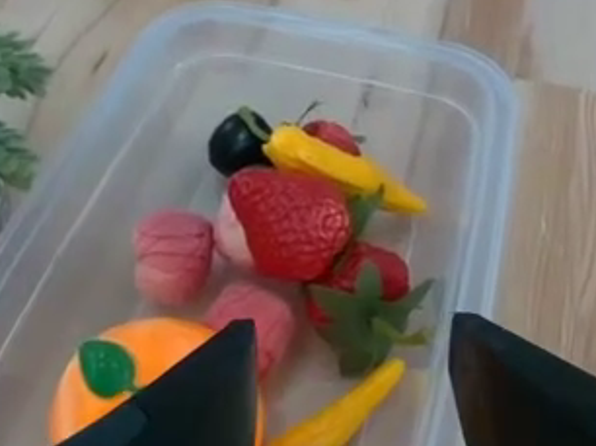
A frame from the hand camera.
Query: Which direction, left or right, should a viewer glance to move from the red strawberry near (293, 215) over to the small pink bumpy toy fruit near (176, 230) in this picture?
Result: left
Query: Going from the bottom of the image toward the top, which do you get to later: the green leaf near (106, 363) or the red strawberry near (293, 215)?
Result: the red strawberry
Query: Would it be a mistake to say the small pink bumpy toy fruit near (176, 230) is smaller than the green leaf?
Result: yes
Query: In the camera view, does sliding the red strawberry near (293, 215) toward the small pink bumpy toy fruit near (176, 230) mean moving it left or right?
Result: left
Query: Which way should the green leaf slide to reach the farther side edge of the photo, right or left?
Result: right
Query: If the green leaf were shoved to the right across the picture, would it head toward the edge or the middle?
Result: the middle
